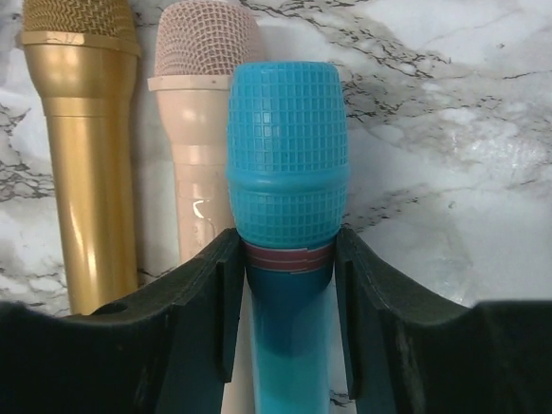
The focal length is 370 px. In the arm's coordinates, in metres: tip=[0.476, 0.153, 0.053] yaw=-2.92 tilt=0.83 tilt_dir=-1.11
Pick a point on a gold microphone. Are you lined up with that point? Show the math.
Gold microphone: at (81, 101)
Going straight down, the gripper lands at: (290, 237)
Gap right in the image: about -0.095 m
Gap up in the image: about 0.058 m
Image right, in the arm's axes = (cos(yaw), sin(yaw)) = (cos(-2.92), sin(-2.92)) = (-0.976, -0.220)
Image up, in the arm's axes = (-sin(yaw), cos(yaw)) = (0.220, -0.976)
Move = gap right * image right + gap up * image up = -0.095 * (-0.976, -0.220) + 0.058 * (0.220, -0.976) = (0.105, -0.036) m
New position = tip + move = (0.476, 0.153) + (0.105, -0.036) = (0.581, 0.117) m
Length of the move = sqrt(0.105^2 + (-0.036)^2) = 0.111 m
Lined up (within 0.02 m)? 0.111 >= 0.02, so no
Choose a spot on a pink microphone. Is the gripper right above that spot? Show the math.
Pink microphone: at (201, 101)
Going straight down, the gripper lands at: (290, 237)
Gap right in the image: about -0.032 m
Gap up in the image: about 0.053 m
Image right, in the arm's axes = (cos(yaw), sin(yaw)) = (cos(-2.92), sin(-2.92)) = (-0.976, -0.220)
Image up, in the arm's axes = (-sin(yaw), cos(yaw)) = (0.220, -0.976)
Move = gap right * image right + gap up * image up = -0.032 * (-0.976, -0.220) + 0.053 * (0.220, -0.976) = (0.043, -0.045) m
New position = tip + move = (0.476, 0.153) + (0.043, -0.045) = (0.519, 0.108) m
Length of the move = sqrt(0.043^2 + (-0.045)^2) = 0.062 m
Lined up (within 0.02 m)? 0.062 >= 0.02, so no
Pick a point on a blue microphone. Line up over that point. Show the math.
Blue microphone: at (287, 148)
Going straight down, the gripper lands at: (290, 237)
Gap right in the image: about 0.008 m
Gap up in the image: about 0.034 m
Image right, in the arm's axes = (cos(yaw), sin(yaw)) = (cos(-2.92), sin(-2.92)) = (-0.976, -0.220)
Image up, in the arm's axes = (-sin(yaw), cos(yaw)) = (0.220, -0.976)
Move = gap right * image right + gap up * image up = 0.008 * (-0.976, -0.220) + 0.034 * (0.220, -0.976) = (0.000, -0.035) m
New position = tip + move = (0.476, 0.153) + (0.000, -0.035) = (0.476, 0.118) m
Length of the move = sqrt(0.000^2 + (-0.035)^2) = 0.035 m
Lined up before the move (within 0.02 m)? 0.035 >= 0.02, so no
